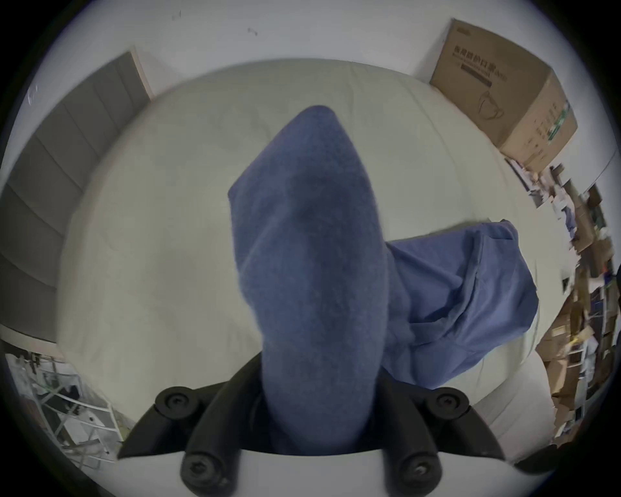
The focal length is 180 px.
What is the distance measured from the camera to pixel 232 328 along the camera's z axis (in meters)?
0.163

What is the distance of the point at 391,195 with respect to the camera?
0.223 meters

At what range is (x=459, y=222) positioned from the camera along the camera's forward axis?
216 millimetres

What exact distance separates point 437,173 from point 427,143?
90 millimetres

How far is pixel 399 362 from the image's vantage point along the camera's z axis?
0.487 ft

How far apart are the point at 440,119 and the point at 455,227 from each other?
1.307ft

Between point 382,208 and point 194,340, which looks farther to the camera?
point 382,208

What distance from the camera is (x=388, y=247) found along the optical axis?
0.633 ft

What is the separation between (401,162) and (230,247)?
0.276 m

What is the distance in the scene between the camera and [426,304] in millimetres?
168

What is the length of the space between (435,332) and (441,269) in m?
0.070

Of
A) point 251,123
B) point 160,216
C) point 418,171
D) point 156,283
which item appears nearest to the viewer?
point 156,283

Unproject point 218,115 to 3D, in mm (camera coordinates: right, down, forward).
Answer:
(-196, -284, 291)

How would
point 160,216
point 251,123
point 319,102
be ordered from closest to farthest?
point 160,216, point 251,123, point 319,102

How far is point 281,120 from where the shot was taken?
0.275 meters

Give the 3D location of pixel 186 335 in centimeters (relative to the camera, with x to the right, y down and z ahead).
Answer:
(-13.6, 9.4, 15.7)

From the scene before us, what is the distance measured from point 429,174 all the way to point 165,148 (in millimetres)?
500

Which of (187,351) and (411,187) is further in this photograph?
(411,187)

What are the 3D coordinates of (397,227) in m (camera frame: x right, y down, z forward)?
(0.104, -0.027, 0.206)

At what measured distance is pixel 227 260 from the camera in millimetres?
186

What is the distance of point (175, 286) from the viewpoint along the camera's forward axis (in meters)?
0.174

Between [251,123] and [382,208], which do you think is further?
[251,123]

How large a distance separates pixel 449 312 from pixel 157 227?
0.386 m
